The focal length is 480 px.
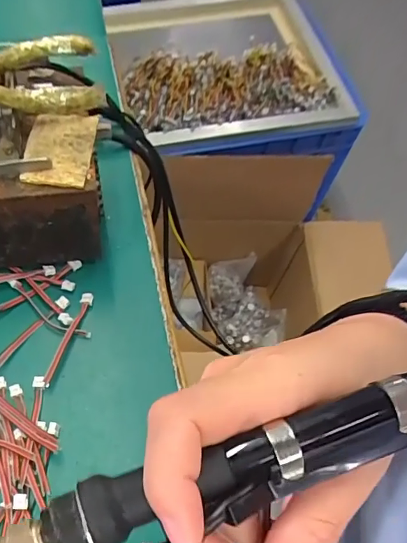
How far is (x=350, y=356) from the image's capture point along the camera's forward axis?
178mm

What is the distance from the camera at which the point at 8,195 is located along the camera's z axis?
0.962 ft

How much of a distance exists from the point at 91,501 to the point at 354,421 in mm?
83

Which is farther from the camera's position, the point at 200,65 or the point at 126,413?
the point at 200,65

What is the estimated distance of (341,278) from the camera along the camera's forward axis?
120.7 cm

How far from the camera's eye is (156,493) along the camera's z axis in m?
0.120

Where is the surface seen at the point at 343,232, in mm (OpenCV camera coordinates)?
(292, -60, 1176)

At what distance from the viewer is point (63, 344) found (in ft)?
1.010

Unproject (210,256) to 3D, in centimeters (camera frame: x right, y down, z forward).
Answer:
(0.7, -2.0, 120.4)

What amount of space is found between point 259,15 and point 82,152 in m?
1.212

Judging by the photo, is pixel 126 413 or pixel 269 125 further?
pixel 269 125

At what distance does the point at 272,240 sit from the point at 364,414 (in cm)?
107.9

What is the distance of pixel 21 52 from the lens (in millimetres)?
315

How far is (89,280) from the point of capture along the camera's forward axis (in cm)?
34.3

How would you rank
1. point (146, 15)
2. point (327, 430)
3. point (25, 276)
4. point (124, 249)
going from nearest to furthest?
1. point (327, 430)
2. point (25, 276)
3. point (124, 249)
4. point (146, 15)

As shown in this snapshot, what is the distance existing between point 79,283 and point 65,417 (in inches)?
3.98

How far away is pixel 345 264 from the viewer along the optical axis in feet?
3.947

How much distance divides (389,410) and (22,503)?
194 mm

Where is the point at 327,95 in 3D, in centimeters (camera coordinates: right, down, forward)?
(23.1, -32.2, 115.9)

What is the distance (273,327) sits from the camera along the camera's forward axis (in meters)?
1.163

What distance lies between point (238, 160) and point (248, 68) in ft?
0.706

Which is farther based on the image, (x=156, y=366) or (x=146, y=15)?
(x=146, y=15)

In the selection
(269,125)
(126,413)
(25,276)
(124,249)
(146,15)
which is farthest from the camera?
(146,15)
